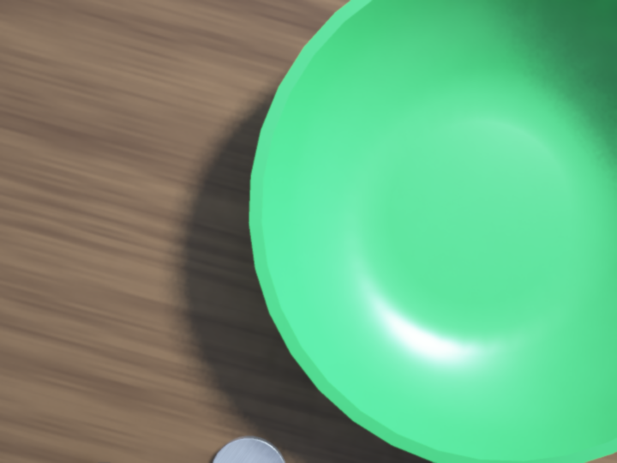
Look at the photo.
From this vantage point, how far off is pixel 123,4?
a. 7.3 cm b. 13.8 cm
=> b
Can you tell how far the bowl at 451,224 is from the camera?
a. 13.6 cm b. 27.5 cm
=> a
What is the depth value of pixel 198,453?
a. 23.0 cm b. 14.1 cm
=> b
Quick one: depth of pixel 255,69?
a. 9.5 cm b. 13.9 cm
=> b
Checking: how far is pixel 600,83 from my camera right now?
a. 2.8 cm b. 12.9 cm c. 6.0 cm
=> b
Please tell me the depth of pixel 219,54 as seen from the camera.
a. 13.9 cm b. 27.6 cm
=> a
Distance from camera to pixel 381,204: does it exceed 7 cm?
a. No b. Yes
=> b
